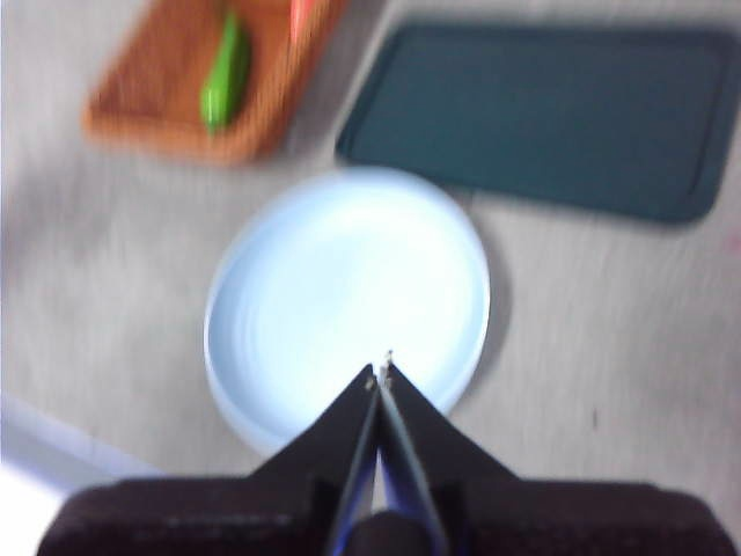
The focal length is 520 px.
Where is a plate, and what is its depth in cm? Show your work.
Location: (364, 266)
Edges: (204, 336), (486, 268)
Size in the image = sqrt((486 - 204)**2 + (336 - 268)**2) = 290 px
Actual size ~ 20.4 cm
Depth = focal length * actual size / size in the image = 520 * 20.4 / 290 = 36.6 cm
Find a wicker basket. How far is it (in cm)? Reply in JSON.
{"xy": [142, 107], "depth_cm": 48.7}
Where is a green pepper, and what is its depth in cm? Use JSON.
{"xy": [222, 89], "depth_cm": 44.1}
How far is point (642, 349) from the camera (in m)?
0.297
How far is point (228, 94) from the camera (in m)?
0.444
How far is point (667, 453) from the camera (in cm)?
27.4
